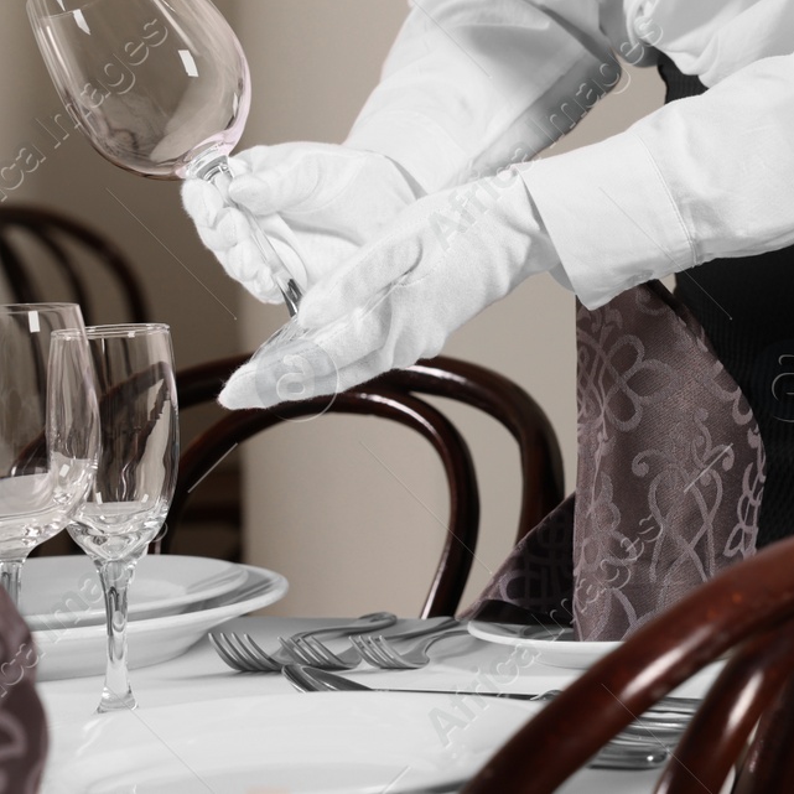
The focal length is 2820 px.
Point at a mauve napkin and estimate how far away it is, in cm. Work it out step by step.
Pixel: (641, 477)
Edge pixels: (585, 641), (693, 315)
Size in pixels = sqrt((693 - 585)^2 + (641 - 315)^2) = 343 px
Actual size ≈ 16.9 cm
Distance = focal length * actual size / size in pixels = 2820 * 16.9 / 343 = 138.9 cm
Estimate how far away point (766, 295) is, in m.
1.50
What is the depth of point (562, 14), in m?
1.68
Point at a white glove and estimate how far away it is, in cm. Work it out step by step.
Pixel: (401, 294)
Edge pixels: (227, 404), (532, 206)
Size in pixels = sqrt((532 - 227)^2 + (404 - 206)^2) = 364 px
Actual size ≈ 17.0 cm
Distance = focal length * actual size / size in pixels = 2820 * 17.0 / 364 = 131.7 cm
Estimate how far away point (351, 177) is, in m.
1.46
